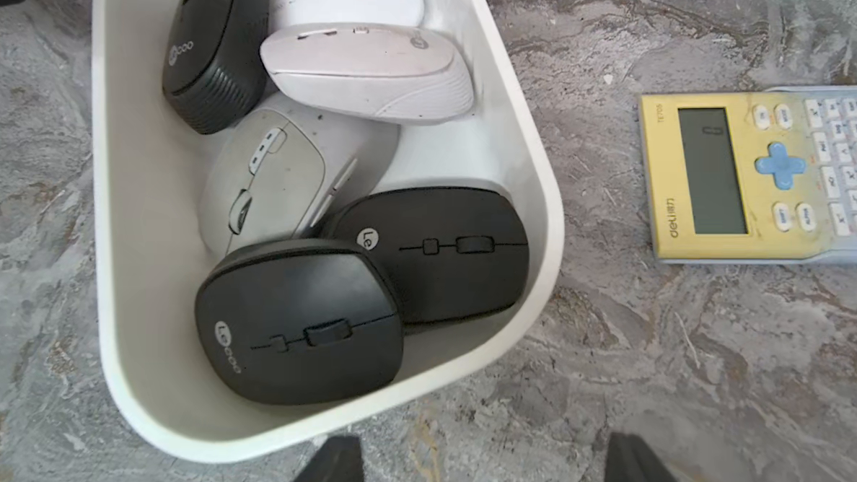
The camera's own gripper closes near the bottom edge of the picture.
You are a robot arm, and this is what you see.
Input: In a straight line, how far is the leaning mouse at (213, 58) from the fingertips?
(A) 8 inches (B) 15 inches (C) 2 inches (D) 4 inches
Output: (A)
Input: Relative to my gripper, is the black mouse at (300, 321) on the left or the right?
(A) right (B) left
Output: (B)
Input: Along the approach axis only, how far from the fingertips to the black mouse at (300, 321)?
(A) 6 inches (B) 3 inches
Output: (B)
